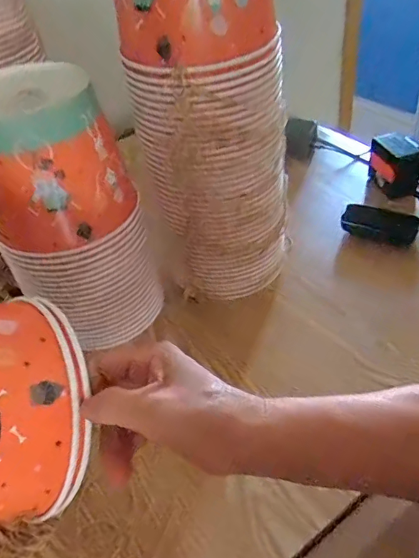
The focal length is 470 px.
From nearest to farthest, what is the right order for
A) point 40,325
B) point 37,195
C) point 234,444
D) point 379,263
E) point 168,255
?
point 234,444, point 40,325, point 37,195, point 168,255, point 379,263

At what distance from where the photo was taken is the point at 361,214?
2.271 feet

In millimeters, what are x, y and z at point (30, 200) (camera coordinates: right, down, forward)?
(-166, -72, 453)

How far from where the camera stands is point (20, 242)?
1.579ft

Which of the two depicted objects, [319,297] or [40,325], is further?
[319,297]

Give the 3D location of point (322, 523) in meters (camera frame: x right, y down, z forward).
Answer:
(0.101, 0.219, 0.409)

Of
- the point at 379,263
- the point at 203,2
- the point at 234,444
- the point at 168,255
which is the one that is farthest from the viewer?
the point at 379,263

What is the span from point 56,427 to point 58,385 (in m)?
0.026

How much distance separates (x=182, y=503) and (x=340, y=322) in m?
0.282

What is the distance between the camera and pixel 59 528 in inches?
16.62

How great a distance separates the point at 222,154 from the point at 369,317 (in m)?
0.268

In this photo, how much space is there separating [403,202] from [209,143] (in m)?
0.387

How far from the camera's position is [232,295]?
24.12 inches

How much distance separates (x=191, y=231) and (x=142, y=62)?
0.595ft

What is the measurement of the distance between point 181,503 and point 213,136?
34.6 centimetres

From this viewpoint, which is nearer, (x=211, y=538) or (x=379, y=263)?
(x=211, y=538)

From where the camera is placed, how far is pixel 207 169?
495 millimetres

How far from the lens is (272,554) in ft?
1.291

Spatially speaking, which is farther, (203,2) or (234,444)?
(203,2)

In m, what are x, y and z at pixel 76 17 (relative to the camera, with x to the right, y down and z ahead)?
(-0.225, -0.444, 0.845)

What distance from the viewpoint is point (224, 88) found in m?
0.439

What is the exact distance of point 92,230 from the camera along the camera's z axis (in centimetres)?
49.0

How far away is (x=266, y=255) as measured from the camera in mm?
604
